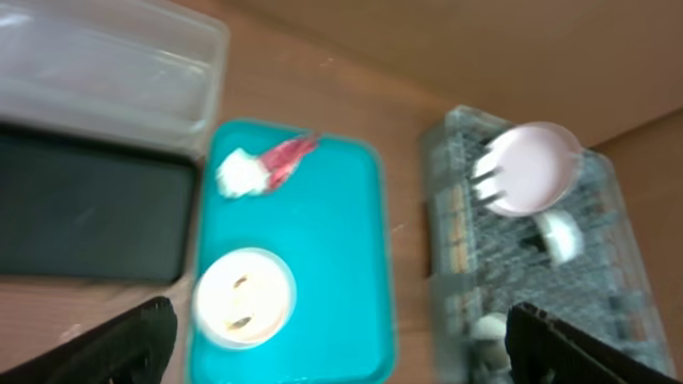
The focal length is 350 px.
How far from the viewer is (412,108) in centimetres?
78.4

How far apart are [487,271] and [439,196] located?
0.171 m

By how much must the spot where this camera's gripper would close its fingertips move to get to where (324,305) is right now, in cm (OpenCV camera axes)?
(-2.6, 14.2, 44.7)

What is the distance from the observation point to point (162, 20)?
493 millimetres

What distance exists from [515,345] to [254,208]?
1.609ft

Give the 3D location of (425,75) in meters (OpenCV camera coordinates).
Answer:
(0.190, -0.271, 0.790)

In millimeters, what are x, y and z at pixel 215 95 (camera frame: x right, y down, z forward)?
(-211, -163, 574)

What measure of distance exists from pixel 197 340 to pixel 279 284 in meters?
0.124

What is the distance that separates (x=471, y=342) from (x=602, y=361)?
1.756 ft

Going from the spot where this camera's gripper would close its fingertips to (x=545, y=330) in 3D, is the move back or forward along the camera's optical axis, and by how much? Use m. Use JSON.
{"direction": "back", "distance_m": 0.017}

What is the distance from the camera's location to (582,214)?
2.668 ft

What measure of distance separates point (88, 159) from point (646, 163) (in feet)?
4.005

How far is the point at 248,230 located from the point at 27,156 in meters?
0.295

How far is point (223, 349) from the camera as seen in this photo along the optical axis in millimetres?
461

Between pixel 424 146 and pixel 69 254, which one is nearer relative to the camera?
pixel 69 254

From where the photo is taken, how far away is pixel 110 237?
450 mm

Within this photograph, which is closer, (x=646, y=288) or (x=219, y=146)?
(x=219, y=146)

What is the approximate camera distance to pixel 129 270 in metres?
0.446

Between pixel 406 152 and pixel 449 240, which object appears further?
pixel 406 152

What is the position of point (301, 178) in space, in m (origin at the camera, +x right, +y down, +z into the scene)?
(-0.070, -0.026, 0.599)

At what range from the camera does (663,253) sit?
823mm

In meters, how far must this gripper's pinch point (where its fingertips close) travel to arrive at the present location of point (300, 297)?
0.456

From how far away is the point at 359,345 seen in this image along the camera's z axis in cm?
54.3

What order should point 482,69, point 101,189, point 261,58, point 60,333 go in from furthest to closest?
point 482,69
point 261,58
point 101,189
point 60,333

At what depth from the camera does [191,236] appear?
1.601 ft

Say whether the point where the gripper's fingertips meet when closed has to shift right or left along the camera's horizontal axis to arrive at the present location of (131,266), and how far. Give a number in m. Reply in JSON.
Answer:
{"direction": "left", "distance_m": 0.273}

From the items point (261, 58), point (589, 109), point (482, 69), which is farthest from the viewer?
point (589, 109)
